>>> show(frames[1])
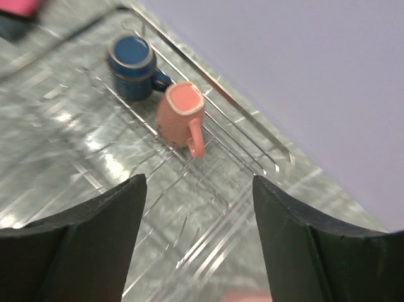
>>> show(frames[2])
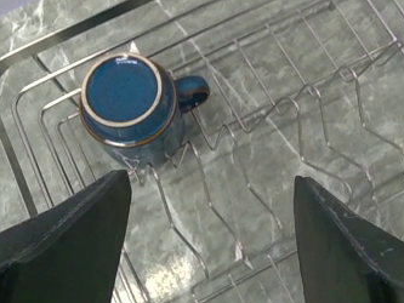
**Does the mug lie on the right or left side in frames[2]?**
Left.

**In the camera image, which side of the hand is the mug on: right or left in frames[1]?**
Left.

